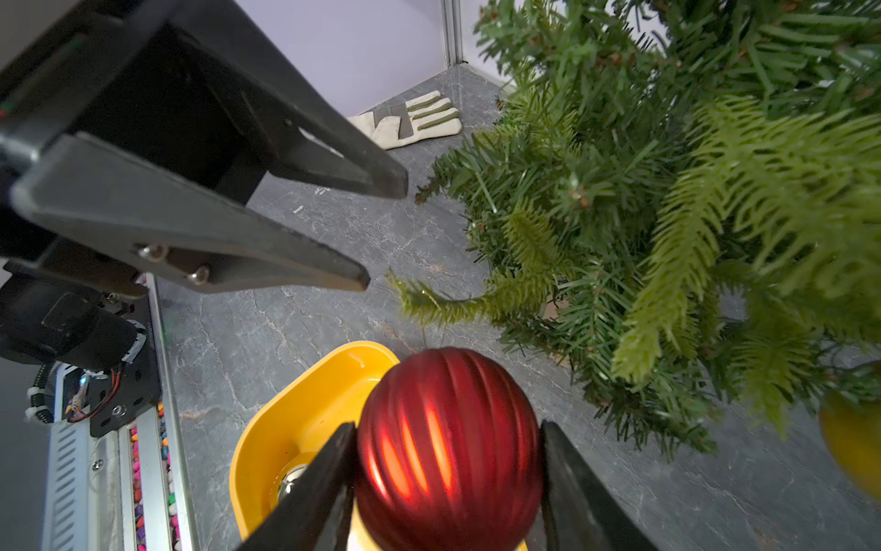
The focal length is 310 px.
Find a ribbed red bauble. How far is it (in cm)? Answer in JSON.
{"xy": [448, 486], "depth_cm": 6.9}
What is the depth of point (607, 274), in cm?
14.6
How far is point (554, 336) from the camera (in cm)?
16.1
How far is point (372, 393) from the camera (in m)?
0.087
